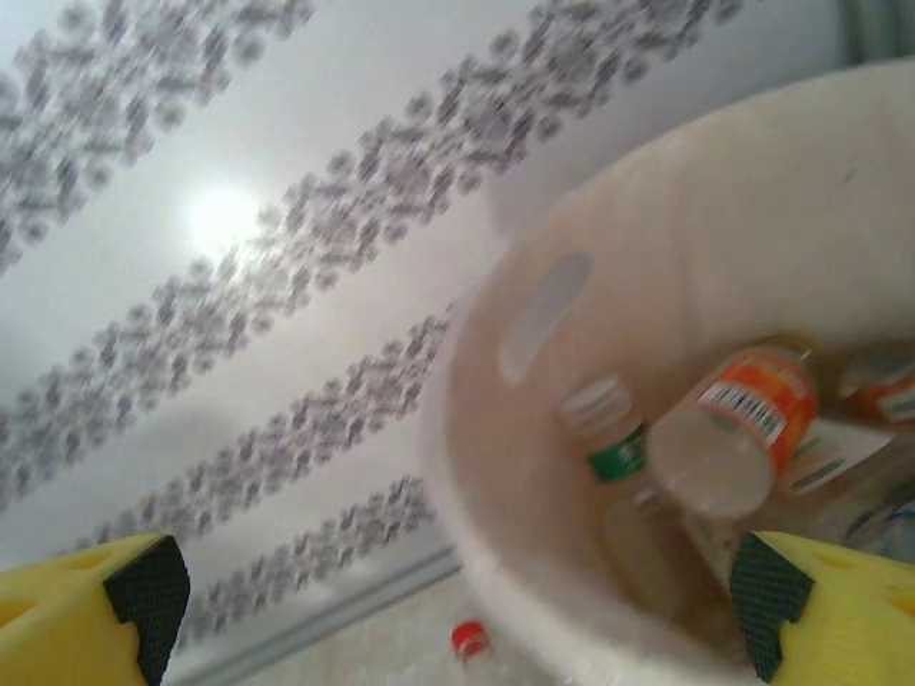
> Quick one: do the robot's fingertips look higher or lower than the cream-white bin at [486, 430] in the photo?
lower
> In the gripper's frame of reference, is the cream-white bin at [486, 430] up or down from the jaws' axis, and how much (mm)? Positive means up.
-74
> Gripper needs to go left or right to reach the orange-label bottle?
right
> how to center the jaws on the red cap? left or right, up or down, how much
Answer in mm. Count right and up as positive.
9, -337
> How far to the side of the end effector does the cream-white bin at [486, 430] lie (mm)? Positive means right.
13
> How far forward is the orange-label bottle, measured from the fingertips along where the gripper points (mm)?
151
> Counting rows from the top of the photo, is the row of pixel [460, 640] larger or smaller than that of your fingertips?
larger
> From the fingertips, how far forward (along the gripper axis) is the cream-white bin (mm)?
148
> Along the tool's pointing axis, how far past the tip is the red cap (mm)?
241
